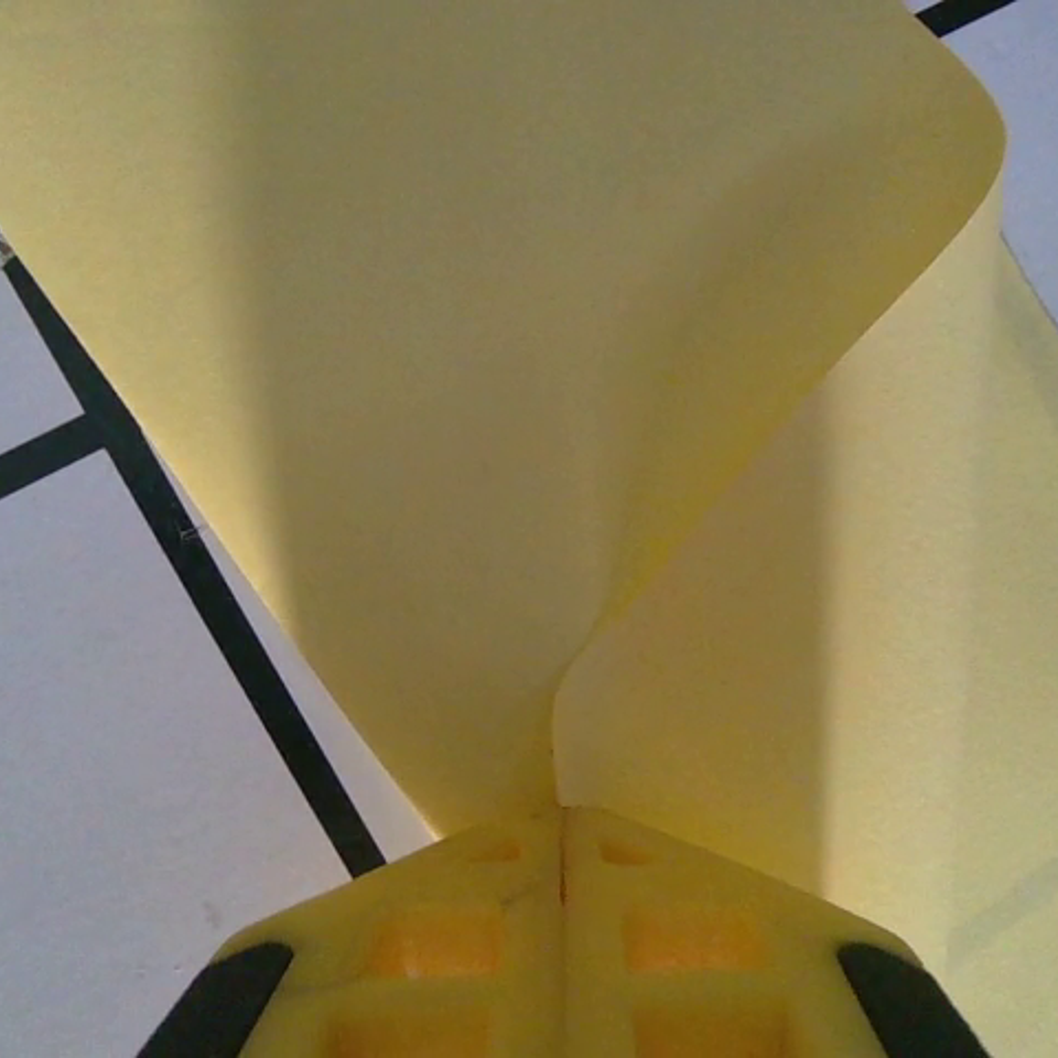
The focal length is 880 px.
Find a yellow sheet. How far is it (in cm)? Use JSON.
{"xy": [596, 358], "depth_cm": 9.6}
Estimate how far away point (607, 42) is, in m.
0.10
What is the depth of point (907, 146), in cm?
10.3
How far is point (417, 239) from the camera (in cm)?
9.3
